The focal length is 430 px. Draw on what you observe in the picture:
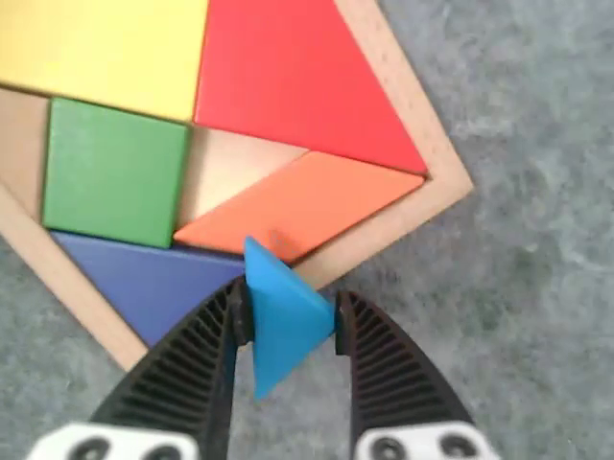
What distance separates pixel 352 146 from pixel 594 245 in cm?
9.2

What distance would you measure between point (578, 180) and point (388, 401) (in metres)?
0.103

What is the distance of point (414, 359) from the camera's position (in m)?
0.095

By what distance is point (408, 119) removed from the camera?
12.3cm

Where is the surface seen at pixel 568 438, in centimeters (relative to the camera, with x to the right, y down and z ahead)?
(9.7, 8.1, 16.7)

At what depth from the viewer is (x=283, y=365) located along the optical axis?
126 mm

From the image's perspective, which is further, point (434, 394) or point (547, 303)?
point (547, 303)

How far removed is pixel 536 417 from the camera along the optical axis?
0.537 ft

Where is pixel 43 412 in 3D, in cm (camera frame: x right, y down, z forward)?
(-9.1, 6.0, 14.3)

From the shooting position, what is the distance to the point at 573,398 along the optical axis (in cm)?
16.3

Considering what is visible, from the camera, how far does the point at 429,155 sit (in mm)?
126

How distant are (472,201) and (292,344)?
73 millimetres

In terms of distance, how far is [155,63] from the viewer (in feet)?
0.371

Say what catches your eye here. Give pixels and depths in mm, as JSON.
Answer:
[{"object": "green square", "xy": [115, 173], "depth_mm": 119}, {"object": "light blue triangle", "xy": [282, 317], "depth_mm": 121}, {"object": "square wooden tray", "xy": [445, 168], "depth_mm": 128}, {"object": "orange parallelogram", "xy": [308, 206], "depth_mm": 127}, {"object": "dark blue triangle", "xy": [144, 278], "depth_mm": 128}, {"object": "yellow triangle", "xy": [106, 47], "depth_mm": 111}]

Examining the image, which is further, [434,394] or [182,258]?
[182,258]

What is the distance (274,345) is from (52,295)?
72 millimetres

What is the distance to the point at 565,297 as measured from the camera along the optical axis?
151 millimetres

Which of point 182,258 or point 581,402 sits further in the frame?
point 581,402
